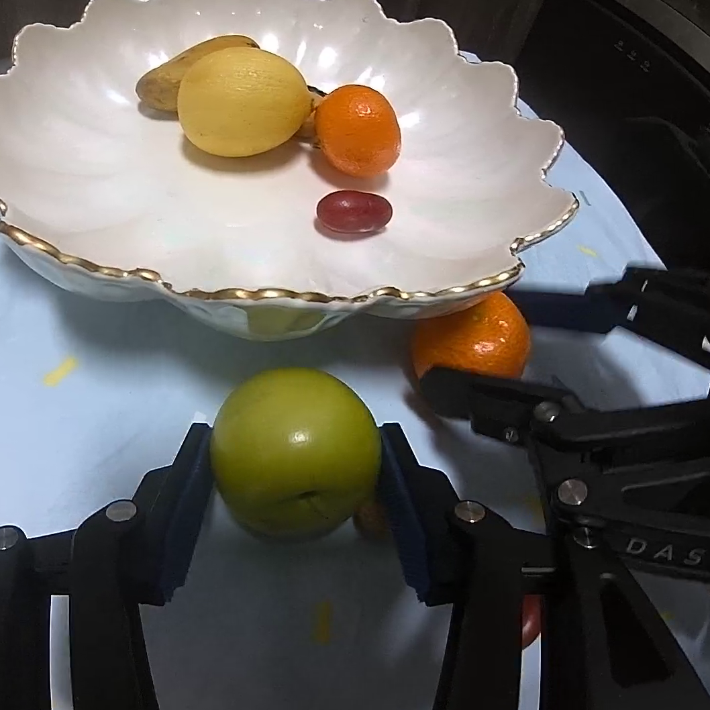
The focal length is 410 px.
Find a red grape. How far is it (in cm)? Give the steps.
Position in the image: (353, 212)
Edge pixels: (354, 190), (354, 233)
Apparent span = 233 - 190 = 43 px
True span ~ 1.8 cm
Distance from the camera = focal length * true span / apparent span = 410 * 1.8 / 43 = 17.2 cm
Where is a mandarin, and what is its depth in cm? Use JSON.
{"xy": [357, 128], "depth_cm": 16.6}
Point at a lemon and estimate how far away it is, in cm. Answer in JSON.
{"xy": [243, 100], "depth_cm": 15.6}
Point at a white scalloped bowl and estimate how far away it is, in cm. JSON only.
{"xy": [231, 292], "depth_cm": 8.2}
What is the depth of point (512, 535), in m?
0.07
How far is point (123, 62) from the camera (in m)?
0.20
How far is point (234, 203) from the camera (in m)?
0.18
